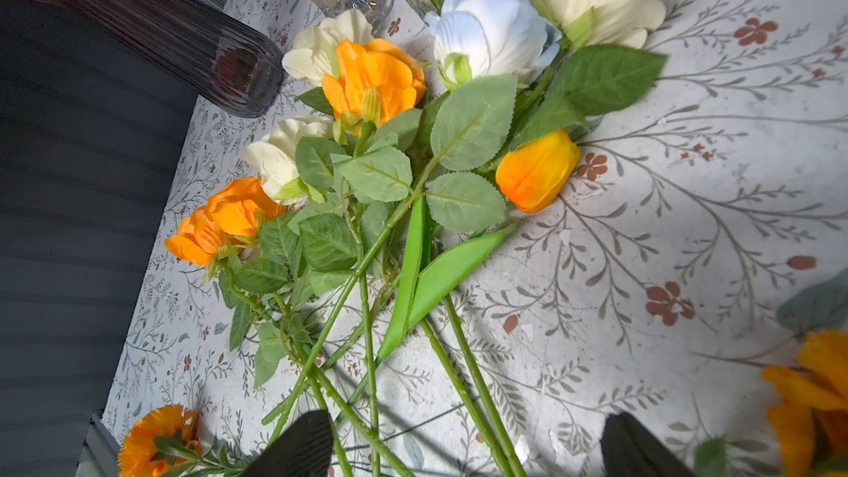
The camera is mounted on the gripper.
Prompt: If you stood facing the lens, would the orange bud at x=533, y=171 be on your right compared to the ruffled orange marigold at x=141, y=471?
Response: No

Prompt: After a left-right flip of the image, is the ruffled orange marigold at x=141, y=471 to the left or right of the orange bud at x=533, y=171?
Response: Right

Prompt: Suppose the image is rotated 180 degrees. Which of the orange bud at x=533, y=171 or the ruffled orange marigold at x=141, y=471 would end up nearer the top edge?
Response: The ruffled orange marigold

